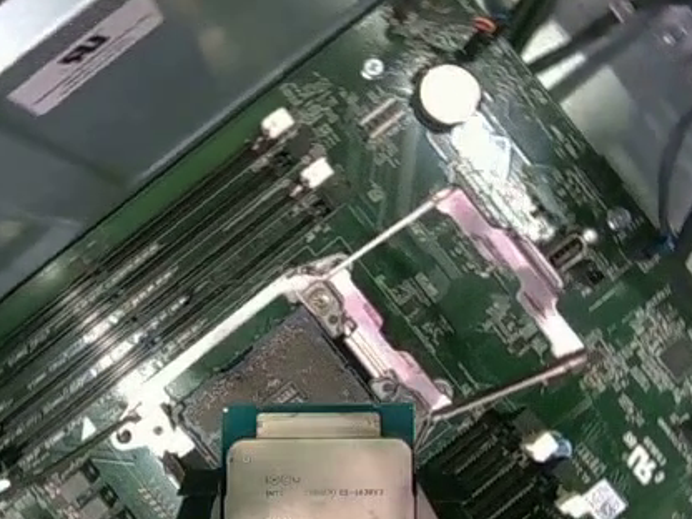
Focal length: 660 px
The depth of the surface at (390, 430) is 16.0 cm.
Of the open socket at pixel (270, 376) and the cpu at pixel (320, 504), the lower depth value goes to the cpu.
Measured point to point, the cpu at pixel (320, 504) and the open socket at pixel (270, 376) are 7.8 cm apart.
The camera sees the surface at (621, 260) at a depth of 24.2 cm.
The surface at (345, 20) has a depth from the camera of 22.8 cm.
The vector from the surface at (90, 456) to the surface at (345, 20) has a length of 17.5 cm.
